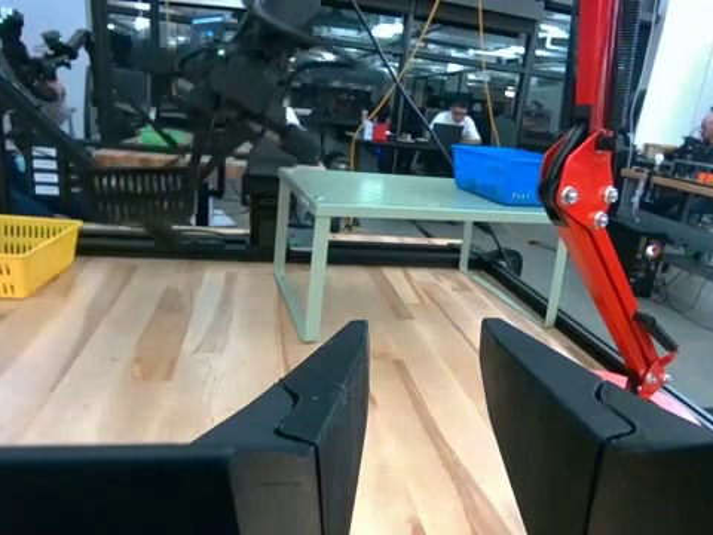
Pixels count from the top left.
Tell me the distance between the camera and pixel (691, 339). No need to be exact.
Approx. 9 feet.
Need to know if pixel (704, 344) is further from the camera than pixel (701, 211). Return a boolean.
False
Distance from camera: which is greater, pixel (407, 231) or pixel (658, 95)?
Pixel (658, 95).
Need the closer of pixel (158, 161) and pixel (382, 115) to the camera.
Pixel (158, 161).
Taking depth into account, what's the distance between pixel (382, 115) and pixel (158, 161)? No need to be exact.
Approx. 9 feet.
